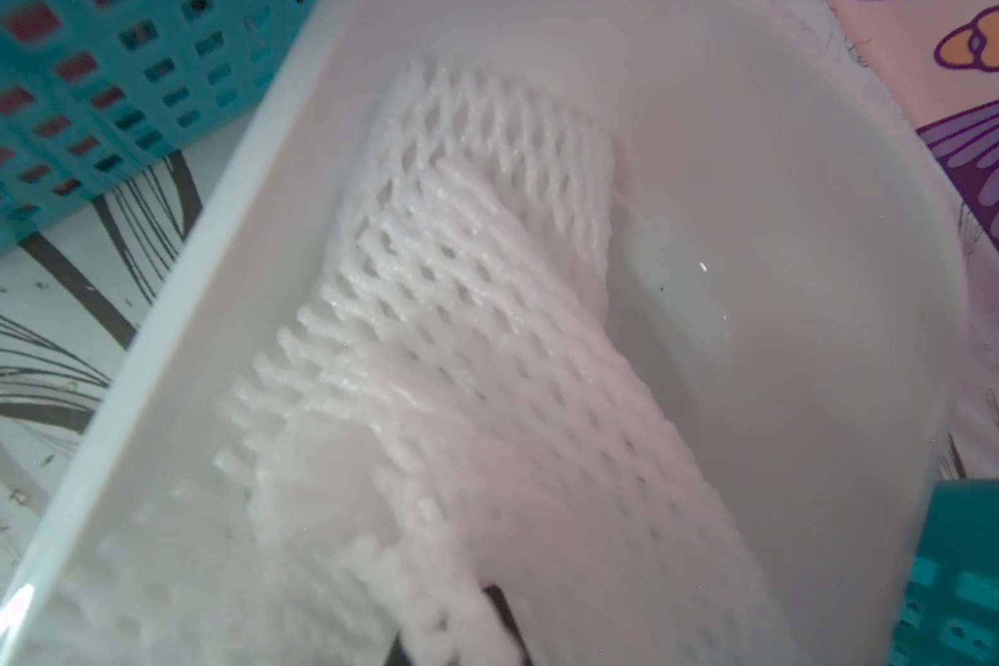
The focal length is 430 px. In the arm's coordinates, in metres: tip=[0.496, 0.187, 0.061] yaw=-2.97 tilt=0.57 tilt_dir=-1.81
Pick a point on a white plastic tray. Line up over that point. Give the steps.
White plastic tray: at (849, 301)
Spot straight below the gripper: (422, 546)
Gap right in the picture ≈ 0.112 m
Gap up in the picture ≈ 0.071 m
Picture right, in the arm's axes = (cos(yaw), sin(yaw)) = (cos(-2.97), sin(-2.97)) = (-0.985, -0.171)
Picture up, in the arm's axes = (-sin(yaw), cos(yaw)) = (0.171, -0.985)
Move = gap right × picture right + gap up × picture up = 0.112 × (-0.985, -0.171) + 0.071 × (0.171, -0.985) = (-0.098, -0.089) m
New position = tip + move = (0.496, 0.187) + (-0.098, -0.089) = (0.398, 0.098) m
Length of the move = √((-0.098)² + (-0.089)²) = 0.132 m
Lined up before the move (within 0.02 m)? 0.132 ≥ 0.02, so no
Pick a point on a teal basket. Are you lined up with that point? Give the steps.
Teal basket: at (18, 102)
Spot straight below the gripper: (422, 546)
Gap right in the picture ≈ -0.087 m
Gap up in the picture ≈ 0.096 m
Picture right, in the arm's axes = (cos(yaw), sin(yaw)) = (cos(-2.97), sin(-2.97)) = (-0.985, -0.171)
Picture up, in the arm's axes = (-sin(yaw), cos(yaw)) = (0.171, -0.985)
Move = gap right × picture right + gap up × picture up = -0.087 × (-0.985, -0.171) + 0.096 × (0.171, -0.985) = (0.102, -0.080) m
New position = tip + move = (0.496, 0.187) + (0.102, -0.080) = (0.598, 0.107) m
Length of the move = √(0.102² + (-0.080)²) = 0.130 m
Lined up (within 0.02 m)? 0.130 ≥ 0.02, so no
